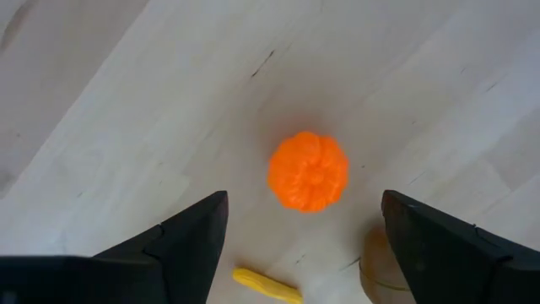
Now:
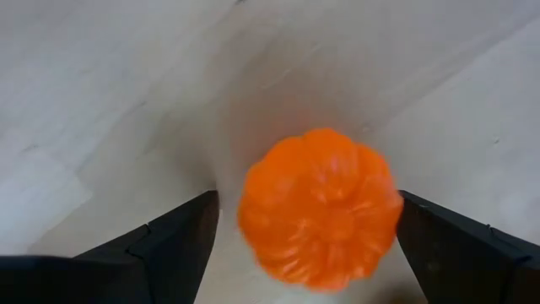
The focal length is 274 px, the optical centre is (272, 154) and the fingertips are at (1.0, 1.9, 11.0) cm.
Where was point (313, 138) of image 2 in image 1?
[298, 138]
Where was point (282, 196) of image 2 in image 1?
[288, 169]
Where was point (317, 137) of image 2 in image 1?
[302, 137]
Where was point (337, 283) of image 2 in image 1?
[319, 206]
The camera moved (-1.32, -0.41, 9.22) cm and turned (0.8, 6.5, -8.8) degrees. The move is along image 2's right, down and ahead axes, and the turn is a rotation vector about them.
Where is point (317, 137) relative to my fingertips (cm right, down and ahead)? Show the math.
Same point in image 1: (302, 137)
Lens distortion: small
Corrected for the turn = (302, 137) rotated by (-0.8, -6.5, 8.8) degrees = (273, 143)
Parallax in x = 273 − 317 = -44 px
Pixels from centre = 273 − 272 = 1 px
Depth = (focal length × move right − pixels from centre × move ahead) / parallax = (274 × (-1.32) − 1 × 9.22) / (-44) = (-361.68 − 9.22) / (-44) = -370.9 / (-44) = 8.4 cm
Right of the camera = (x − centre x) × depth / focal length = (317 − 272) × 8.4 / 274 = 1.4 cm
Down from the camera = (y − centre y) × depth / focal length = (137 − 154) × 8.4 / 274 = -0.5 cm
From the fingertips = (right, down, depth) − fingertips = (1.4, -0.5, 8.4) − (1.0, 1.9, 11.0) = (0.4, -2.4, -2.6) cm
Between the fingers? no
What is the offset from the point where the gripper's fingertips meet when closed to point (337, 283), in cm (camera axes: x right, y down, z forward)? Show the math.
Same point in image 1: (319, 206)
Lens distortion: small
Corrected for the turn = (319, 206) rotated by (-0.8, -6.5, 8.8) degrees = (279, 214)
Parallax in y = 214 − 283 = -69 px
Pixels from centre = 214 − 154 = 60 px
Depth = (focal length × move down − pixels from centre × move ahead) / parallax = (274 × (-0.41) − 60 × 9.22) / (-69) = (-112.34 − 553.2) / (-69) = -665.54 / (-69) = 9.6 cm
Right of the camera = (x − centre x) × depth / focal length = (337 − 272) × 9.6 / 274 = 2.3 cm
Down from the camera = (y − centre y) × depth / focal length = (283 − 154) × 9.6 / 274 = 4.5 cm
From the fingertips = (right, down, depth) − fingertips = (2.3, 4.5, 9.6) − (1.0, 1.9, 11.0) = (1.3, 2.6, -1.4) cm
Between the fingers? no
